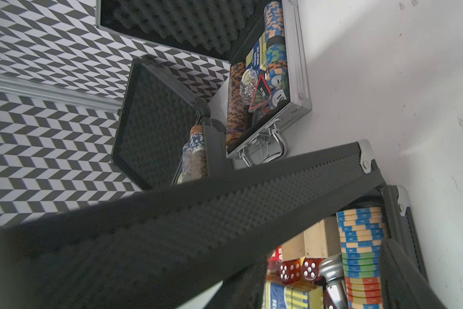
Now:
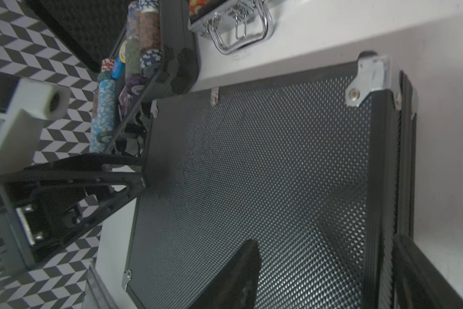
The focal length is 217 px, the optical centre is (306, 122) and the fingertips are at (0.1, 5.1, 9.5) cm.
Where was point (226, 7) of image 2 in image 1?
[252, 138]
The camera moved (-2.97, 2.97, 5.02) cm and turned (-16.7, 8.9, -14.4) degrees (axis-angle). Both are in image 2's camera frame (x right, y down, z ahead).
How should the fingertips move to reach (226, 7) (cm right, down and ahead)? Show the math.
Match in image 1: (252, 138)
Lens distortion: small, but non-square pixels can throw off triangulation
Estimated depth ≈ 25.7 cm
Right of the camera ≈ -9.5 cm
Down from the camera ≈ -12.8 cm
From the fingertips = (right, down, depth) - fingertips = (-9.5, -12.8, 25.7) - (0.1, 5.1, 9.5) = (-9.6, -17.9, 16.2) cm
Between the fingers? no
